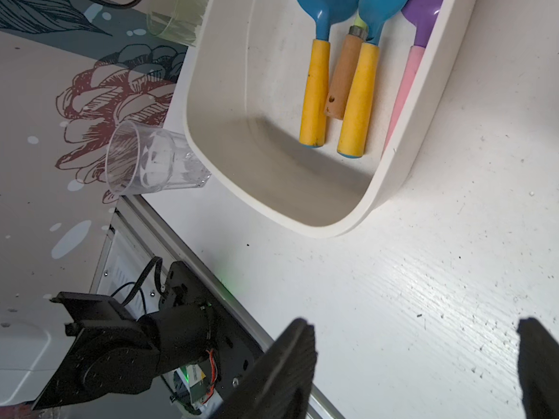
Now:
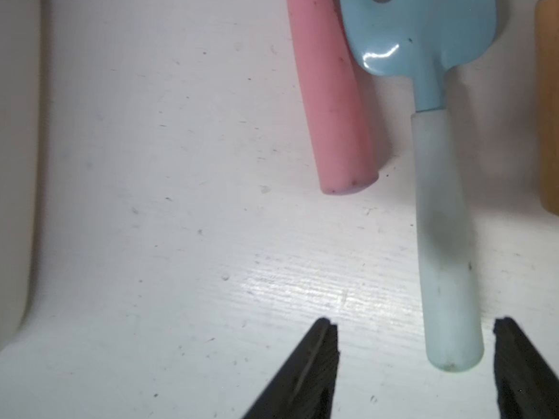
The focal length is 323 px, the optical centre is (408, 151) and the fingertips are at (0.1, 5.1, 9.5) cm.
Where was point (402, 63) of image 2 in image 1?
out of view
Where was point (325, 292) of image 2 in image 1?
out of view
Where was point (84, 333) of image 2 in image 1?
[427, 204]
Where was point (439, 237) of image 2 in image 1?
out of view
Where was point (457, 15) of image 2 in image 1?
out of view
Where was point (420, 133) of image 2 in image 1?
out of view
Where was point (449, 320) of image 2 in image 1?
out of view
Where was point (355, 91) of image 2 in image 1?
out of view
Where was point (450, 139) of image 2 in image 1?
out of view
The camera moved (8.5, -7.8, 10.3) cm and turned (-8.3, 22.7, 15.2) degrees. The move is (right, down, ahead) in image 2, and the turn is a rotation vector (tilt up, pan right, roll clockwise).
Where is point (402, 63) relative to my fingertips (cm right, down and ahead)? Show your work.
In image 1: out of view, so can't triangulate
Depth by eye ≈ 13.5 cm
Right of the camera ≈ -0.2 cm
Down from the camera ≈ -3.4 cm
From the fingertips = (right, down, depth) - fingertips = (-0.2, -3.4, 13.5) - (0.1, 5.1, 9.5) = (-0.3, -8.5, 4.0) cm
Between the fingers? no
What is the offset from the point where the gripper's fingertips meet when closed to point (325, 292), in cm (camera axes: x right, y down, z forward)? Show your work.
In image 1: out of view, so can't triangulate
Depth by eye ≈ 16.0 cm
Right of the camera ≈ -4.1 cm
Down from the camera ≈ 6.5 cm
From the fingertips = (right, down, depth) - fingertips = (-4.1, 6.5, 16.0) - (0.1, 5.1, 9.5) = (-4.2, 1.4, 6.5) cm
Between the fingers? no
